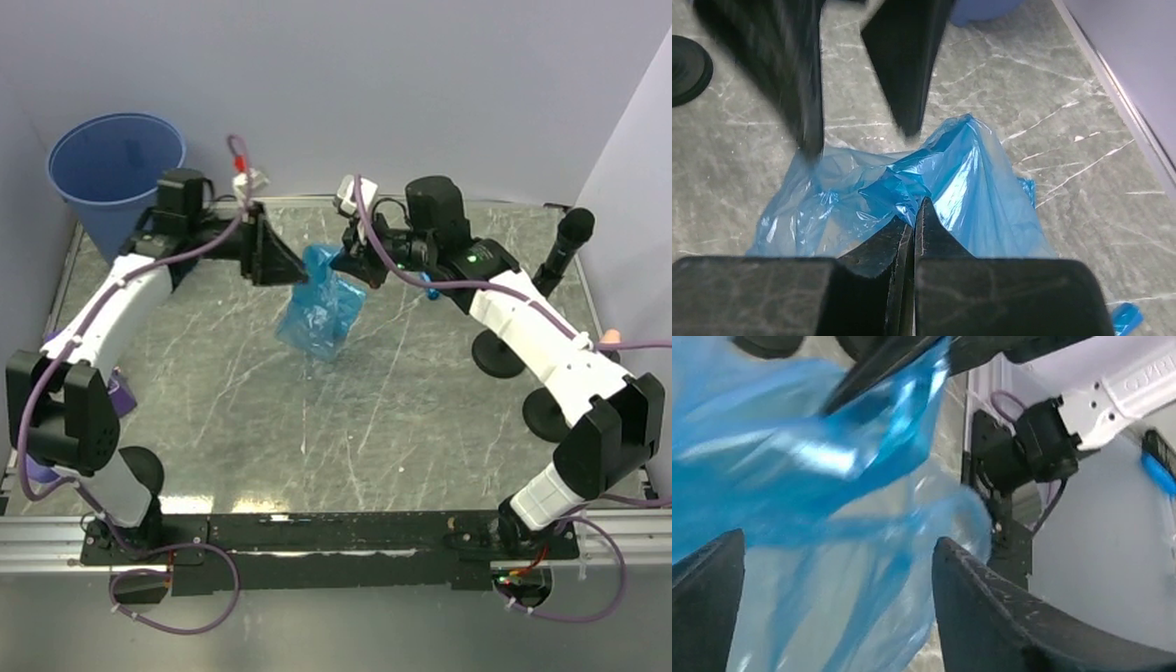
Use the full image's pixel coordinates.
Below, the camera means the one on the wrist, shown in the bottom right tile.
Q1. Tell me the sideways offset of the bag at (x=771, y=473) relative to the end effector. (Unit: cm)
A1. Something like 2.0 centimetres left.

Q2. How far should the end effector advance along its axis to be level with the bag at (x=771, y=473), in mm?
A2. Approx. 19 millimetres.

